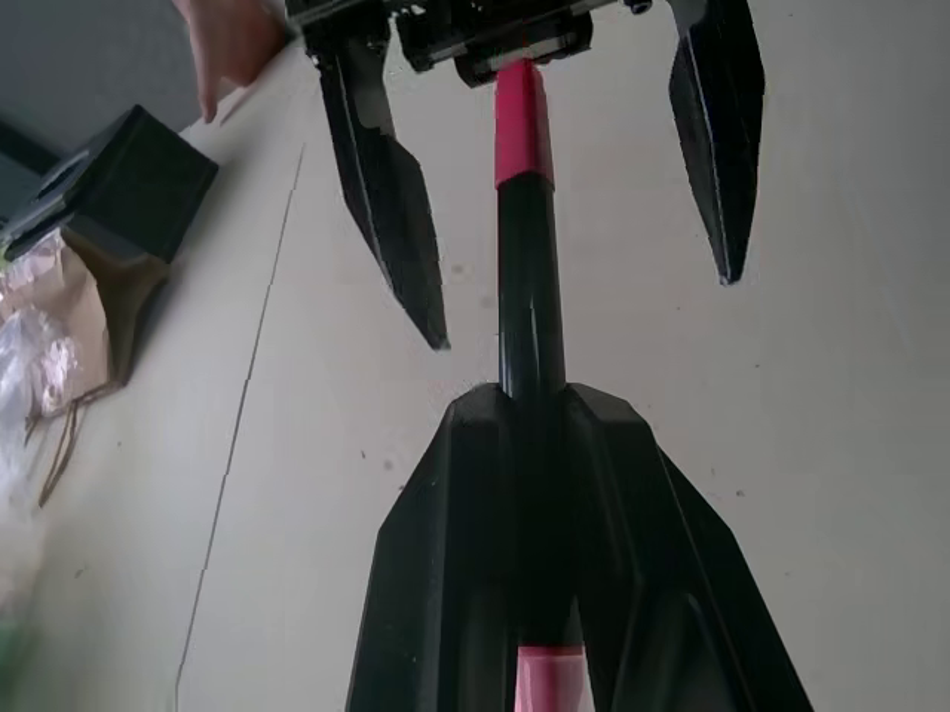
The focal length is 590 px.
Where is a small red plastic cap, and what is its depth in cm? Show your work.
Position in the image: (523, 134)
Edges: (496, 123), (548, 123)
Span in the image = 548 - 496 = 52 px
True span ~ 1.1 cm
Distance = focal length * true span / span in the image = 590 * 1.1 / 52 = 12.5 cm
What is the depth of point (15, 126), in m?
0.756
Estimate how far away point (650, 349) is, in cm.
18.4
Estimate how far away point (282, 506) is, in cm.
24.6
